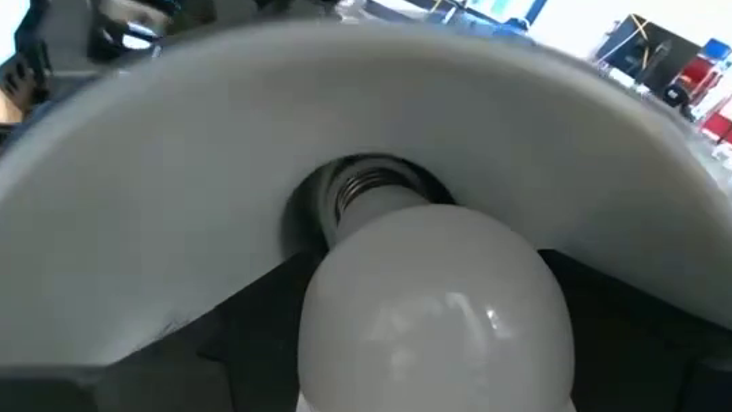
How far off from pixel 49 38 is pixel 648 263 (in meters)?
0.52

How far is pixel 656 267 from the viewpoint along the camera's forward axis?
79mm

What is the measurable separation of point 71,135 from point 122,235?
2.8 centimetres

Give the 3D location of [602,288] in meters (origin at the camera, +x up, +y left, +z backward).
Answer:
(-0.015, -0.044, -0.079)

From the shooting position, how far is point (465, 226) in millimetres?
80

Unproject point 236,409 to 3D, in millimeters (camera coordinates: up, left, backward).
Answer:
(-29, 18, -64)

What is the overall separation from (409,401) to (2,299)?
7.2 centimetres

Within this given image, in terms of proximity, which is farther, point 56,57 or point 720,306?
point 56,57

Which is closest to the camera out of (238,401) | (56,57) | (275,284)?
(238,401)

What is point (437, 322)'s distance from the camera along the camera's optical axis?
0.231ft

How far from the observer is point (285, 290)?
0.09m

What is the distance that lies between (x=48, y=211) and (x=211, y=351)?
0.04 m

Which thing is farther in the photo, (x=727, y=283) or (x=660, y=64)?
(x=660, y=64)

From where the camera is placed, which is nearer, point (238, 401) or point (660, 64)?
point (238, 401)

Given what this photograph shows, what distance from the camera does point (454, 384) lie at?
0.228 feet

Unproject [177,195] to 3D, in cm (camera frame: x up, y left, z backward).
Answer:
(0.2, 4.0, -9.6)

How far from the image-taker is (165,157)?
0.09 m

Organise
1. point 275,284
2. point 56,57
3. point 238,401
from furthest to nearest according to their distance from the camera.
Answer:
point 56,57, point 275,284, point 238,401

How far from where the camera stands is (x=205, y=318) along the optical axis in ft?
0.24

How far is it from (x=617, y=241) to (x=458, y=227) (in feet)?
0.11

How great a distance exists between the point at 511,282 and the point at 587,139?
2.9 centimetres

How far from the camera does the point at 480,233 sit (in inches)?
3.11

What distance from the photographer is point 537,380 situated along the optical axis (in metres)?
0.07
